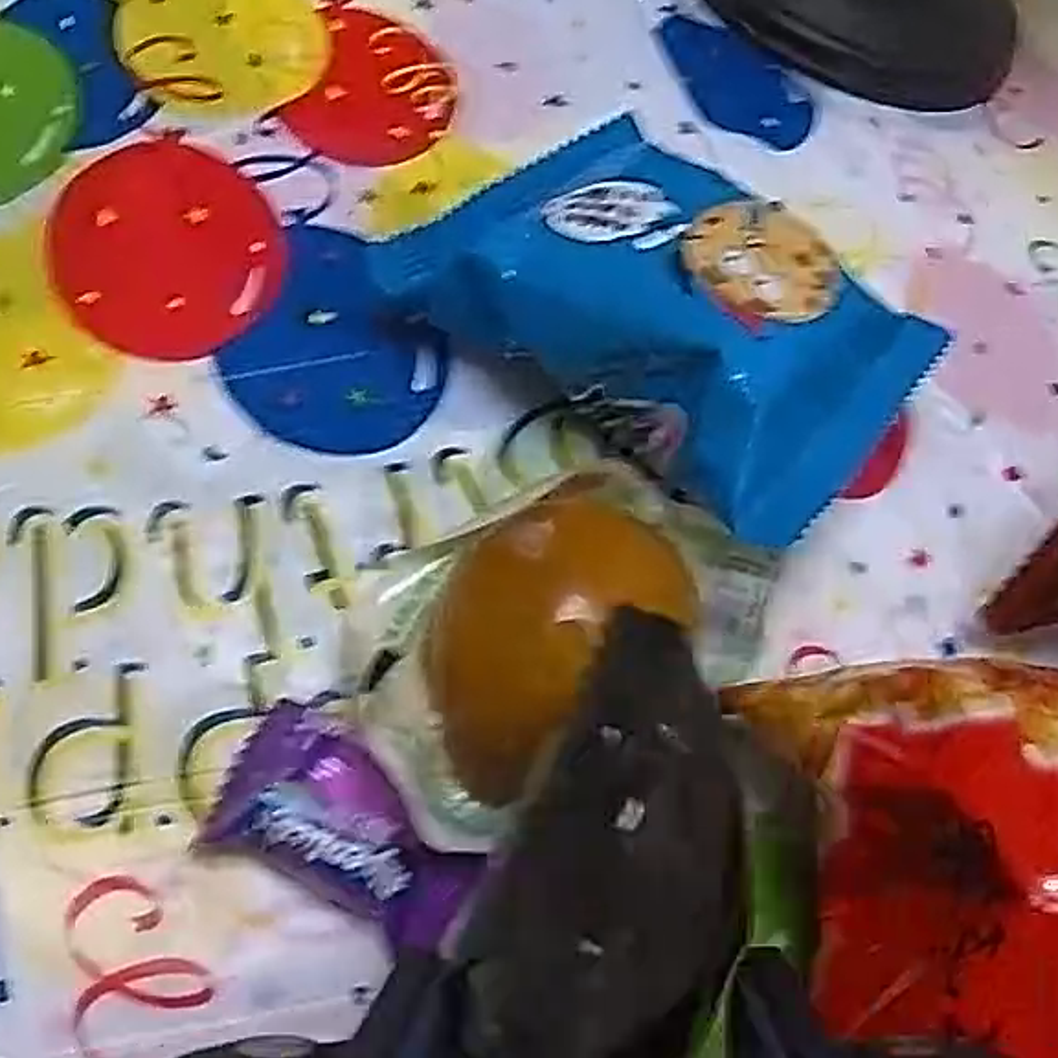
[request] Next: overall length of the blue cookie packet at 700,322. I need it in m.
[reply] 0.079 meters
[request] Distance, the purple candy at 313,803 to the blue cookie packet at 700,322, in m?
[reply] 0.094 meters
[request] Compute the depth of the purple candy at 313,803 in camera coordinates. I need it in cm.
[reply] 18.7 centimeters
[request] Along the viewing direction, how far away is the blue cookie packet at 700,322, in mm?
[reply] 211 millimeters
